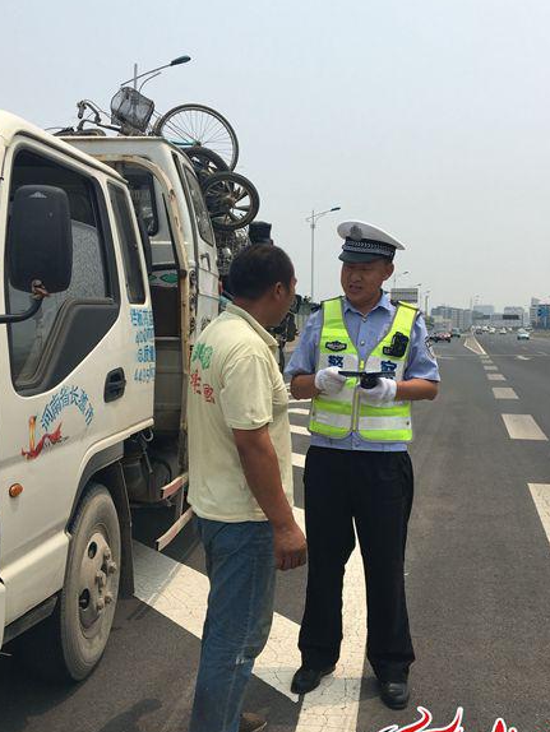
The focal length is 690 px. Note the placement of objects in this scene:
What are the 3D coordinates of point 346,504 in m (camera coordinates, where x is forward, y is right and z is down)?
(3.16, 0.33, 0.64)

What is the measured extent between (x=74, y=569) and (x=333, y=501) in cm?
117

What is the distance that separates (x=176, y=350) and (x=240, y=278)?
6.27 feet

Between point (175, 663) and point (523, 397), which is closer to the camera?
point (175, 663)

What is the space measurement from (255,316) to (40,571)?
1242 mm

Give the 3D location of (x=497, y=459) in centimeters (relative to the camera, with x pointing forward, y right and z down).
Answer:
(822, 269, 114)

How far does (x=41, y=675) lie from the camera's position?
9.82 ft

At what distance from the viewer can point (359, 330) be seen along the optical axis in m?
3.19

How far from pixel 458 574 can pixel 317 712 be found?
1.91 metres

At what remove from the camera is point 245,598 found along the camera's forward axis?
2.35 meters

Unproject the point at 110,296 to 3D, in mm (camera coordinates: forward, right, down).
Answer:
(3401, -809, -342)

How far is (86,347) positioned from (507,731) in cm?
238

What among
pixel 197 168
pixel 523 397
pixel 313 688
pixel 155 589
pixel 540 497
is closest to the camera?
pixel 313 688

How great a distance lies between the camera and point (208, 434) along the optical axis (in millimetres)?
2384

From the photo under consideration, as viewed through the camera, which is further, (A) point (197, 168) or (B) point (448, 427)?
(B) point (448, 427)

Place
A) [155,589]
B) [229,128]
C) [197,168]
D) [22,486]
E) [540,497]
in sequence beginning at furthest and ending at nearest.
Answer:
[229,128] > [197,168] > [540,497] > [155,589] > [22,486]

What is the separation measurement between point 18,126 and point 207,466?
146cm

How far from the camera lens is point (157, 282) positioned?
4.28m

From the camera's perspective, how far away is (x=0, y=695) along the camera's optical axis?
302 centimetres

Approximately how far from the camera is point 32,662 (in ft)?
9.67

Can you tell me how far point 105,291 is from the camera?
11.1 feet

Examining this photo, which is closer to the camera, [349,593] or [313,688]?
[313,688]

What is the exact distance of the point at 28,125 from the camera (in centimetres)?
271
